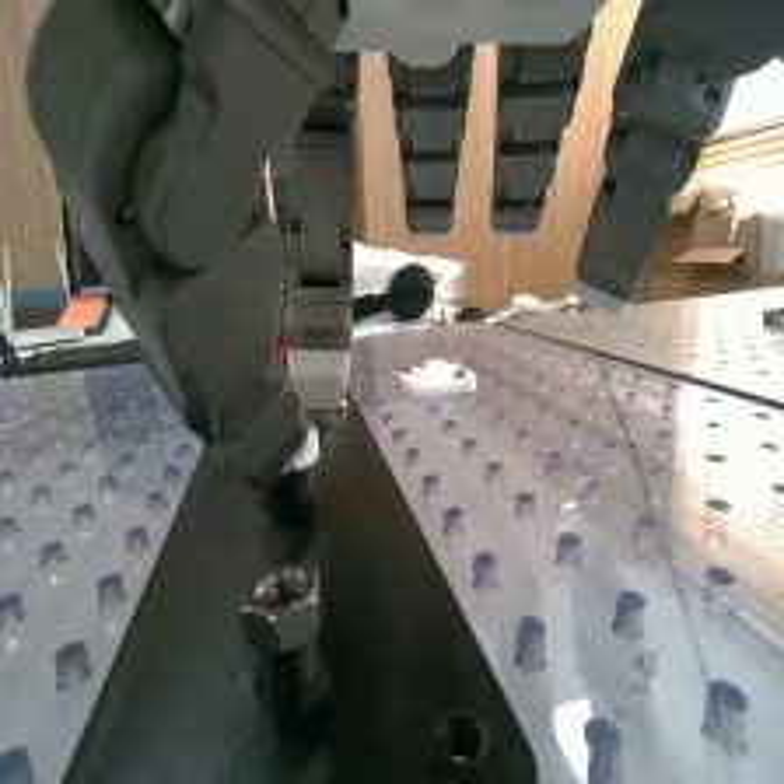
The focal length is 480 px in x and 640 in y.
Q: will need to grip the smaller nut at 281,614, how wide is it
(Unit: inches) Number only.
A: 0.5
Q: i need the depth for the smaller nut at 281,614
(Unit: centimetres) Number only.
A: 7.8
